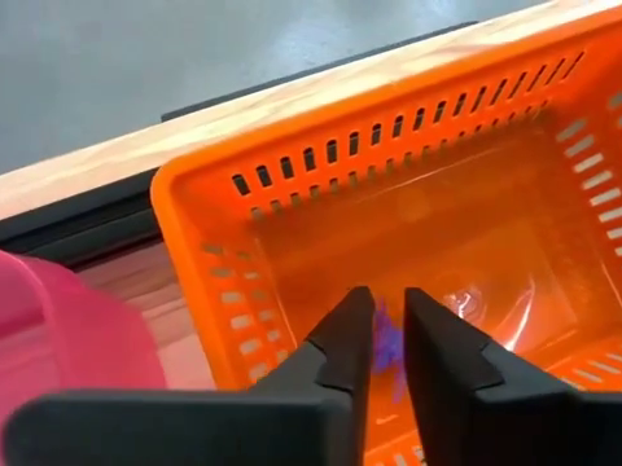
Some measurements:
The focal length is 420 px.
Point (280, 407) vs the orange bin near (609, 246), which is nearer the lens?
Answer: Point (280, 407), I think.
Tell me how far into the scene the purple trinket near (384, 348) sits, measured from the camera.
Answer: It's 5.7 inches away.
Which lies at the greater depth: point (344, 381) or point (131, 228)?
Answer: Probably point (131, 228).
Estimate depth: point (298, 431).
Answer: 1.4 inches, roughly.
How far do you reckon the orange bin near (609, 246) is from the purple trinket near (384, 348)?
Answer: Estimated: 3.7 inches.
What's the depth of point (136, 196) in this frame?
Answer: That's 5.9 inches.
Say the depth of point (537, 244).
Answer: Somewhere near 5.9 inches.
